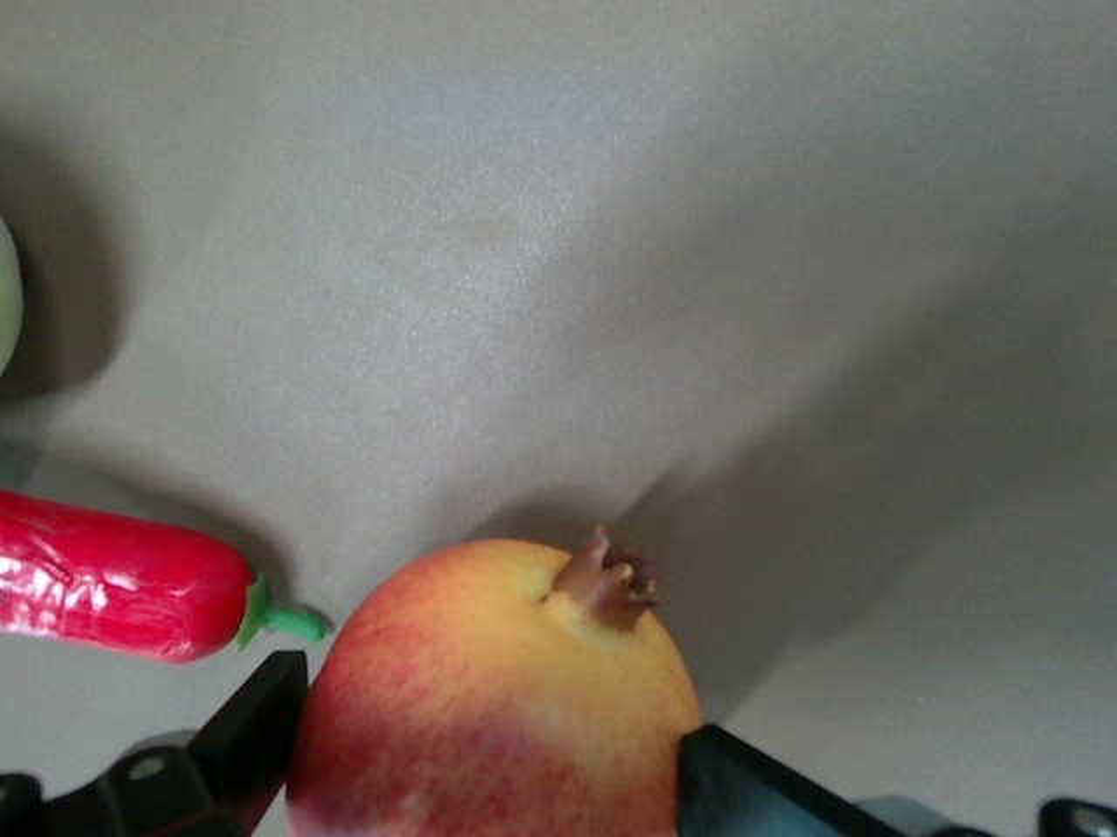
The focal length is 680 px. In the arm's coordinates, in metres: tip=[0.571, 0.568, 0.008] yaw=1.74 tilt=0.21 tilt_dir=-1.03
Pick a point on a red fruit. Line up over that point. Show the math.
Red fruit: pixel (496, 698)
Where the gripper would land: (529, 641)
Error right in the image: about 0.008 m (measured parallel to the ground, though from here the point appears left of the landing spot)
Error up in the image: about 0.022 m (measured parallel to the ground, though from here the point appears below the landing spot)
Image right, in the arm's axes = (cos(yaw), sin(yaw)) = (cos(1.74), sin(1.74)) = (-0.168, 0.986)
Image up, in the arm's axes = (-sin(yaw), cos(yaw)) = (-0.986, -0.168)
Move = error right * image right + error up * image up = 0.008 * (-0.168, 0.986) + 0.022 * (-0.986, -0.168) = (-0.023, 0.004) m
Target = tip + move = (0.571, 0.568) + (-0.023, 0.004) = (0.548, 0.572) m
Length of the move = sqrt((-0.023)^2 + 0.004^2) = 0.023 m
Lined up before moving (within 0.02 m)? 0.023 >= 0.02, so no
